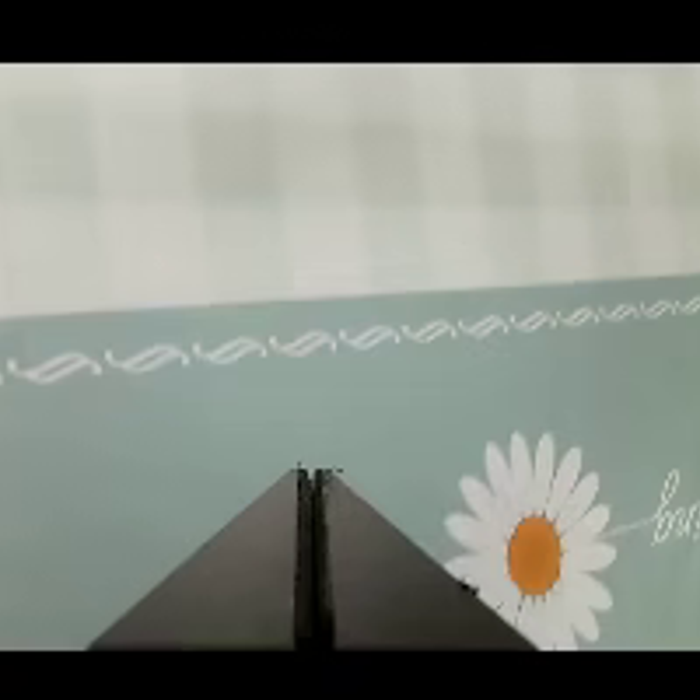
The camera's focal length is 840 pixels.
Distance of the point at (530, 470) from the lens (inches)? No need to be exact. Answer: ~16 in
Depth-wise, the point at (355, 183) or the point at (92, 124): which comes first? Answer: The point at (92, 124)
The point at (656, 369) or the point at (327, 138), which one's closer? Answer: The point at (327, 138)
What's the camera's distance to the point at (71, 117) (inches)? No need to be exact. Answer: ~12 in
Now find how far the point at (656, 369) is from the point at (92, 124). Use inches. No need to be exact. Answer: ~13 in
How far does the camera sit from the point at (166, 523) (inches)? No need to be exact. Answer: ~12 in
